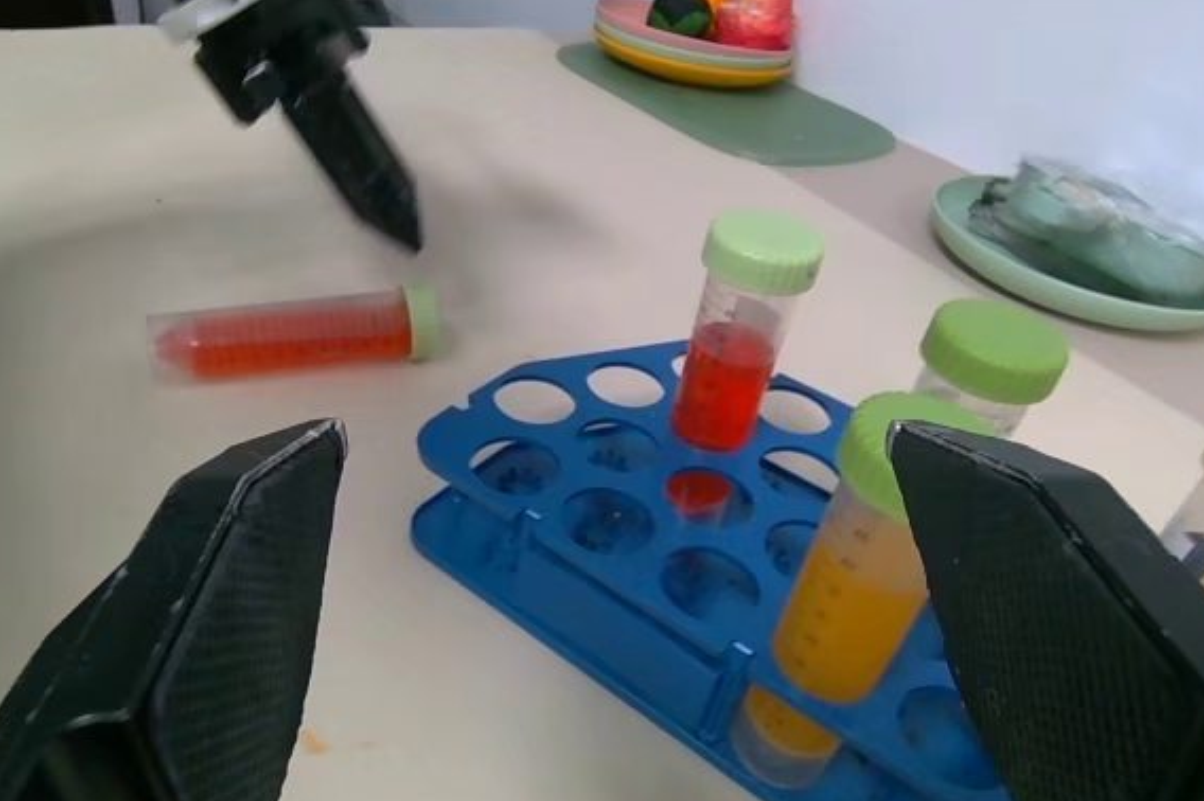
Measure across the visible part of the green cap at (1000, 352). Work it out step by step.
True span ≈ 3.2 cm
Opposite edges: (933, 319), (1056, 380)
Apparent span = √((1056 - 933)² + (380 - 319)²) = 137 px
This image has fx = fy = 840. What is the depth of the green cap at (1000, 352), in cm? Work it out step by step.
Depth = focal length · true span / apparent span = 840 · 3.2 / 137 = 19.6 cm
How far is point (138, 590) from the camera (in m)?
0.062
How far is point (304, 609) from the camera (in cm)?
8.5
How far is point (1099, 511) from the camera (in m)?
0.071
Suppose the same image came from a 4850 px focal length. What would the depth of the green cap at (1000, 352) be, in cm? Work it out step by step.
Depth = focal length · true span / apparent span = 4850 · 3.2 / 137 = 113.3 cm
